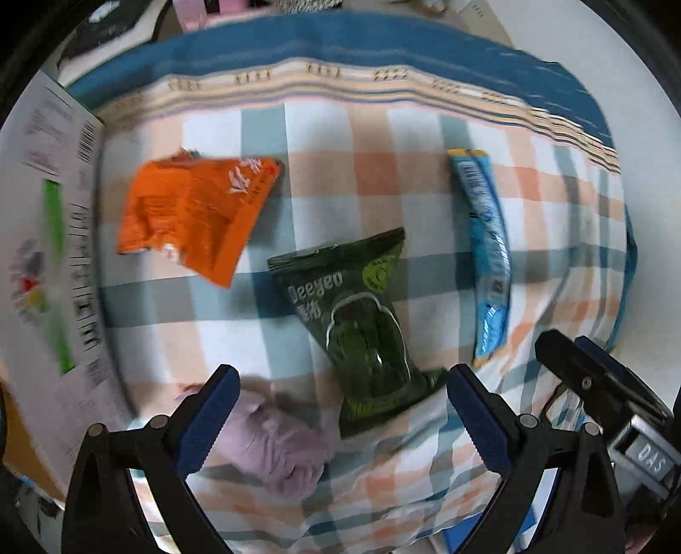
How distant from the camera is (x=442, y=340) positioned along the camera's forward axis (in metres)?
0.187

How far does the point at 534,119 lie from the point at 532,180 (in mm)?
80

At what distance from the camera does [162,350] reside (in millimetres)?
142

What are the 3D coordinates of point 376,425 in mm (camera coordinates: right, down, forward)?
(25, 105, 185)

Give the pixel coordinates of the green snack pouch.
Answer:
[362,324]

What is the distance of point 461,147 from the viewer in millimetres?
166

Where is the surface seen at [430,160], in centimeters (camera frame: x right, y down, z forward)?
(6.2, -9.3, 16.4)

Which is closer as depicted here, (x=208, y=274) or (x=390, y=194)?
(x=208, y=274)

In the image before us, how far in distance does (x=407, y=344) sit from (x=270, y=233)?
4.69 inches

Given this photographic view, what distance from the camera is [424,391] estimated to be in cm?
18.9

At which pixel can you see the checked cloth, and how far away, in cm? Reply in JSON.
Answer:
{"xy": [426, 141], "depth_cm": 16.0}

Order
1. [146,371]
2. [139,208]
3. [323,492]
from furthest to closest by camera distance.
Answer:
[323,492] → [146,371] → [139,208]

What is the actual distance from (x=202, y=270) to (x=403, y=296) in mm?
126

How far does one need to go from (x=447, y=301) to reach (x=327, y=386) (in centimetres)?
10.6

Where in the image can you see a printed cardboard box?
[47, 239]

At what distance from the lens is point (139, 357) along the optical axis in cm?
13.8

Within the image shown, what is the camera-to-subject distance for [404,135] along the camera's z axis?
0.156 metres

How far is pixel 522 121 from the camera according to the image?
17.0 cm

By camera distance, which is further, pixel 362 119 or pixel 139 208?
pixel 362 119

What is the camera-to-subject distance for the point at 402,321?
0.177 metres
